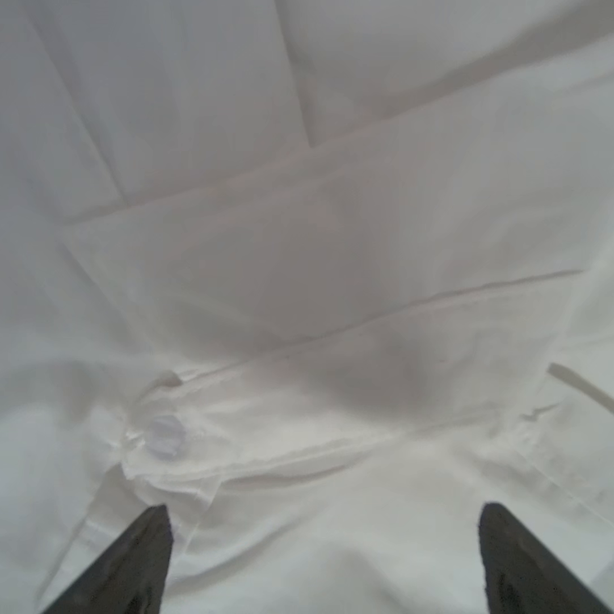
Aligning with the white shirt at (316,286). Lateral correction? Vertical correction? Roughly is fine. Answer: 0.01 m to the right; 0.03 m up
Tell me the along-axis distance from the gripper's tips to the white shirt at (316,286). Roughly is fine. Answer: approximately 0.04 m
What's the straight-line gap from fingertip to the button at (164,434)? Roughly is fine. Answer: approximately 0.05 m
